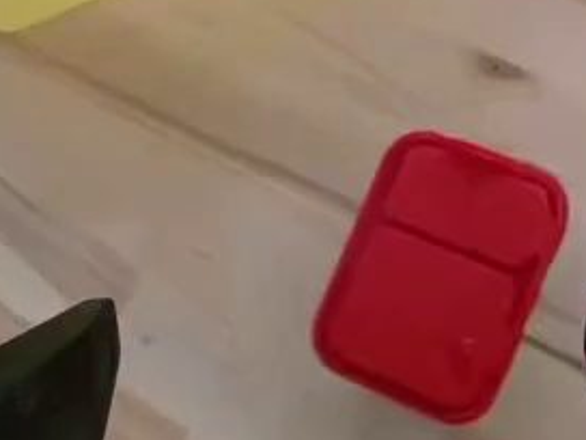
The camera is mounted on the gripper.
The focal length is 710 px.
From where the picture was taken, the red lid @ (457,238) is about 6.7 in away.
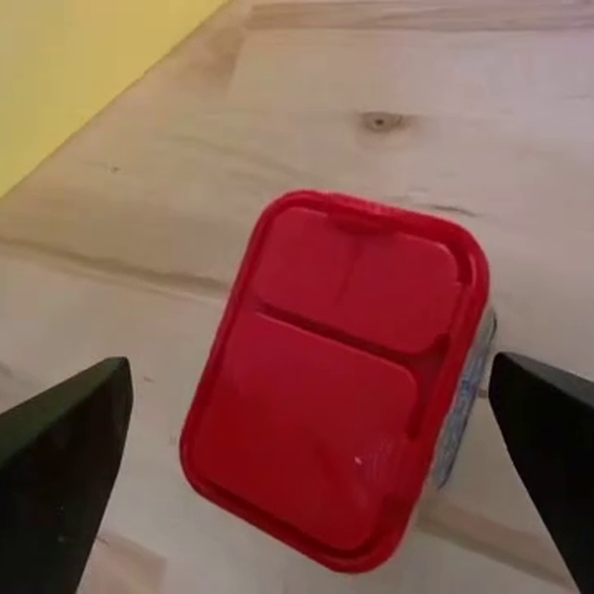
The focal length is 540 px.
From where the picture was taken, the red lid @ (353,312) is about 3.9 in away.
